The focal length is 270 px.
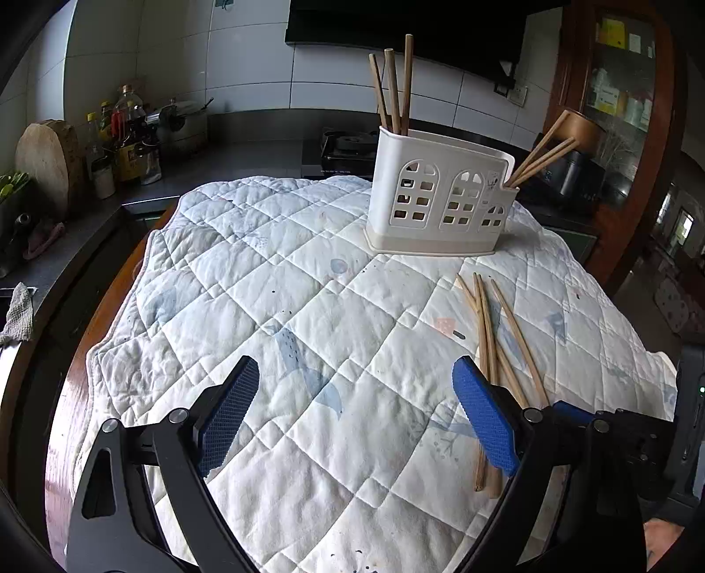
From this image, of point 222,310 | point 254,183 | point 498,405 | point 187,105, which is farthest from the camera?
point 187,105

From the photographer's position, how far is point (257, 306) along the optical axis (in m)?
0.244

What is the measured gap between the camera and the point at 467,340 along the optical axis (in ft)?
0.787

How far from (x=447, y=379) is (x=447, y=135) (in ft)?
3.524

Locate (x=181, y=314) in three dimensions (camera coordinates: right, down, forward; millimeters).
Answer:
(-168, 28, 223)

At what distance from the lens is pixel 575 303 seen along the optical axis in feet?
1.001

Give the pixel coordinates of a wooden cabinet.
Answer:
(625, 132)

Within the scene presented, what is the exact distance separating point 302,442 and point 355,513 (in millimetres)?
60

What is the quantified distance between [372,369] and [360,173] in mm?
532

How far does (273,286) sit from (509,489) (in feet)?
0.842

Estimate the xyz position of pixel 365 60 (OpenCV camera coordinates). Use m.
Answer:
(0.035, -0.824, 0.740)

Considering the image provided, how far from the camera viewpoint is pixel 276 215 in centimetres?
38.0

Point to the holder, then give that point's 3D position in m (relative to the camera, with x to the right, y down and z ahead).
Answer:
(440, 198), at (0.097, -0.100, 0.290)

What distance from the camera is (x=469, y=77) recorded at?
800mm

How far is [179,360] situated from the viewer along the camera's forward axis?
187 millimetres

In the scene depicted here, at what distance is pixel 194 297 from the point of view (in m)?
0.241

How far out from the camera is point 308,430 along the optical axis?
0.537ft

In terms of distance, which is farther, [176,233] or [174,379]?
[176,233]

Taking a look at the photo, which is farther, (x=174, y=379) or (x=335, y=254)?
(x=335, y=254)

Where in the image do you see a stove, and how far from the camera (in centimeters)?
[347,146], 69.7 centimeters

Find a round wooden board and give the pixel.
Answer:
[44, 162]
